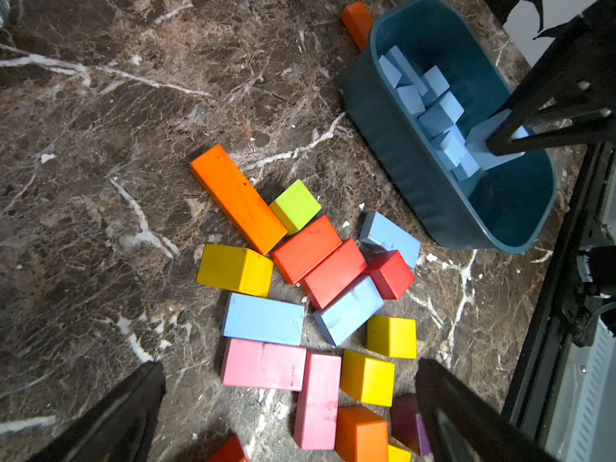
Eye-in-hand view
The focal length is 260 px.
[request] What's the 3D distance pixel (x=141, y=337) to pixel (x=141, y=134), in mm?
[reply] They're about 141 mm apart.
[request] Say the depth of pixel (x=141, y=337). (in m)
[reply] Depth: 0.169 m.
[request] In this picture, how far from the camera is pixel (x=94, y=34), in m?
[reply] Looks like 0.187 m.
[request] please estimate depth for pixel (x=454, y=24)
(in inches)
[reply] It's 11.2 in away.
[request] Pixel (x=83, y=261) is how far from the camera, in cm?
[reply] Pixel (x=83, y=261) sits about 16.1 cm away.
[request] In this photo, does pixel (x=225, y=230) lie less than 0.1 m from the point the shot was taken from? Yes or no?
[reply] no
